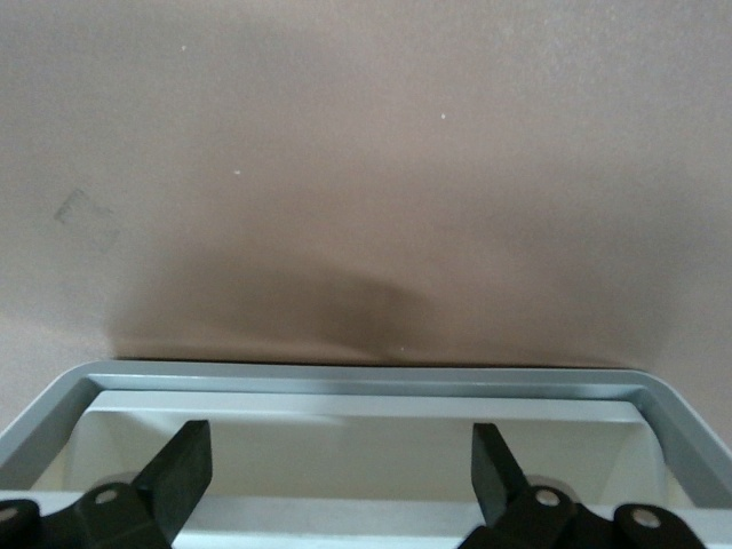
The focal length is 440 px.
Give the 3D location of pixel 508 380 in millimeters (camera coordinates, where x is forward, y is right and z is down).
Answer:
(204, 64, 47)

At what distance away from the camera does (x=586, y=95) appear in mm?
153

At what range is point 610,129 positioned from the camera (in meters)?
0.159

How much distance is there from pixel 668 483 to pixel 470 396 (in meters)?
0.085

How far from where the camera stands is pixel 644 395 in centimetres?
20.2

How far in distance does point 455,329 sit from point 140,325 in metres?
0.148

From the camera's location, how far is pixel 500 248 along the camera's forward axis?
183 millimetres

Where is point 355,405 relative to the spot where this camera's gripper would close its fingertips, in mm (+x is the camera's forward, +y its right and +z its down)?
(32, 4, -7)

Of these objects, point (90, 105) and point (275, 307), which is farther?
point (275, 307)

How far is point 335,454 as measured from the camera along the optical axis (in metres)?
0.198

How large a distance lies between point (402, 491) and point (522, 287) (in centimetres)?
11.0

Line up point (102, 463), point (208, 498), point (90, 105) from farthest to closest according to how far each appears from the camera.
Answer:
point (102, 463) > point (90, 105) > point (208, 498)

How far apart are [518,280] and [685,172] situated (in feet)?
0.240

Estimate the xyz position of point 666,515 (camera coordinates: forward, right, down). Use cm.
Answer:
(9.7, 6.5, 5.2)

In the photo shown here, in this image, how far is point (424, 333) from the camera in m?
0.205

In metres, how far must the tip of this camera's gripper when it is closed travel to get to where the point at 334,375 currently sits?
0.044

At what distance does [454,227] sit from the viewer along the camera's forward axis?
17.9cm

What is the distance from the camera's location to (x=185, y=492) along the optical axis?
0.129 metres

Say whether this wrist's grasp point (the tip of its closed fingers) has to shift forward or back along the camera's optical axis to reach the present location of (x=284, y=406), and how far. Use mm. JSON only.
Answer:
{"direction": "forward", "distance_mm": 30}

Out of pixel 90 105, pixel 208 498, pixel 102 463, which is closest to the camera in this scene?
pixel 208 498

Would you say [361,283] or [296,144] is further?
[361,283]

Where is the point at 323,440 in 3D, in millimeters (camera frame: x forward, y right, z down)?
(195, -20, 71)

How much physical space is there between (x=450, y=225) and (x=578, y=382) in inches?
3.82

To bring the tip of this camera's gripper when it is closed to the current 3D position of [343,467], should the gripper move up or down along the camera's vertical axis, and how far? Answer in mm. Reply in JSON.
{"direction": "down", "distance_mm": 23}

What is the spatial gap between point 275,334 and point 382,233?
72 mm

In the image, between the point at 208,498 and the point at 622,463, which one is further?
the point at 622,463

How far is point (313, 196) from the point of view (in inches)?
6.90
